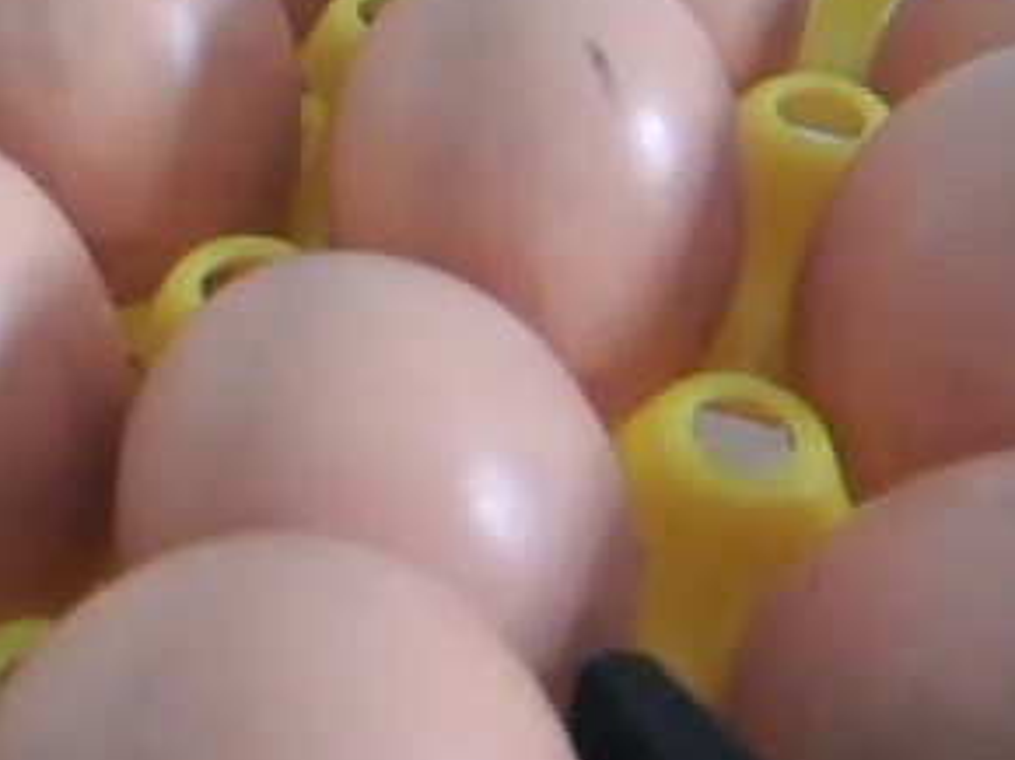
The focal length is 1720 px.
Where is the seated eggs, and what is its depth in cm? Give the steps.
Position in the image: (358, 432)
Edge pixels: (149, 382), (626, 511)
Size in pixels = sqrt((626 - 149)^2 + (511 - 382)^2) = 494 px
Real size ≈ 3.7 cm
Depth = focal length * real size / size in pixels = 1720 * 3.7 / 494 = 12.9 cm
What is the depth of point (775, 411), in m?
0.152
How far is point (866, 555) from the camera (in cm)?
12.6
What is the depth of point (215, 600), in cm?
9.4
